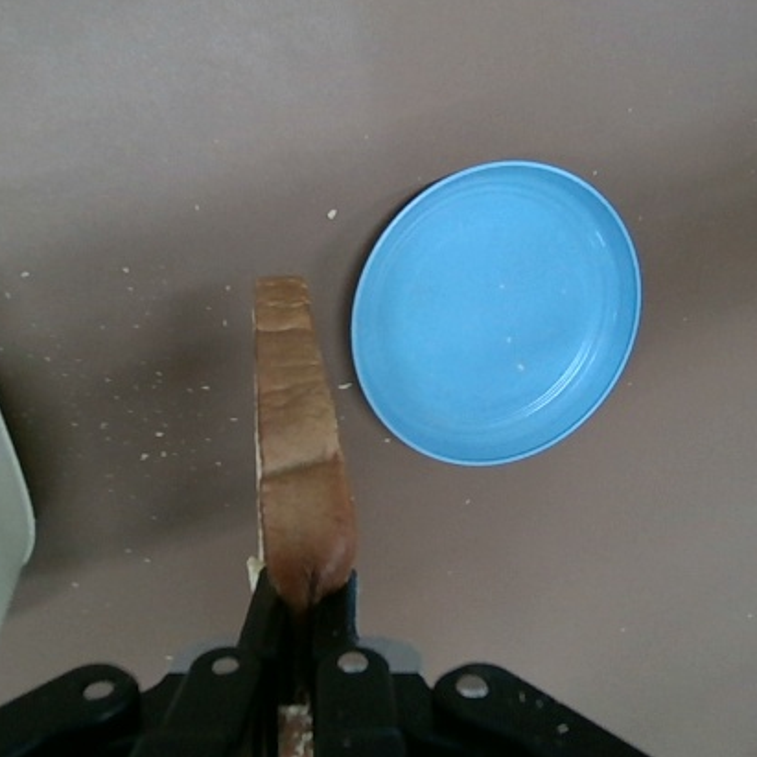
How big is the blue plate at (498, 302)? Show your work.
True span ≈ 19.7 cm
Edges: (496, 163), (496, 463)
Span in the image = 463 - 163 = 300 px
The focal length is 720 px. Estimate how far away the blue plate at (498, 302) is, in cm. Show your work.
Distance from the camera = focal length × true span / span in the image = 720 × 19.7 / 300 = 47.3 cm
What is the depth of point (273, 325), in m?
0.199
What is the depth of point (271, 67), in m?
0.399
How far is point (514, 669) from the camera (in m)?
0.566
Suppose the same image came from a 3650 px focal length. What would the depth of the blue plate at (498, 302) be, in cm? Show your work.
Distance from the camera = focal length × true span / span in the image = 3650 × 19.7 / 300 = 239.7 cm
